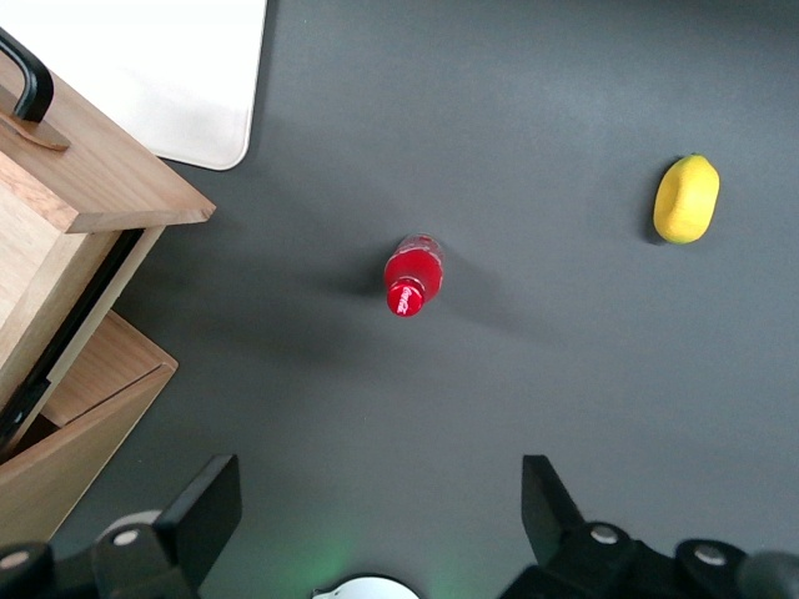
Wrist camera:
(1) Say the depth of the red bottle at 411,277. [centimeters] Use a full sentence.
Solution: The red bottle at 411,277 appears at a camera distance of 38 cm.
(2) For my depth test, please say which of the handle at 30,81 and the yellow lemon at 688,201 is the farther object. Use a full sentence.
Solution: Comparing the yellow lemon at 688,201 and the handle at 30,81, the more distant object is the yellow lemon.
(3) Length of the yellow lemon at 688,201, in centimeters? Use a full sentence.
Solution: The overall length of the yellow lemon at 688,201 works out to 9 cm.
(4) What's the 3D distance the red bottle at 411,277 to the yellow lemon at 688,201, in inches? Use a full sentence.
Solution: Between the red bottle at 411,277 and the yellow lemon at 688,201, the distance is 11 in.
